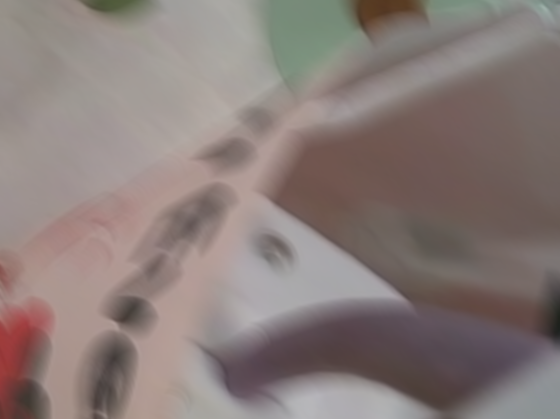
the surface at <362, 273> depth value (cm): 15.6
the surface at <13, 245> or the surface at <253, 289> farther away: surface at <13, 245>
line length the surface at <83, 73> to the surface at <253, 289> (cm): 29.9
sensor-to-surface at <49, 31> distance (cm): 39.5
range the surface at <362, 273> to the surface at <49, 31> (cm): 29.3
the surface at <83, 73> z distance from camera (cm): 40.6
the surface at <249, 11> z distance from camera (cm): 50.7
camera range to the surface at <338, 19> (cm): 47.6
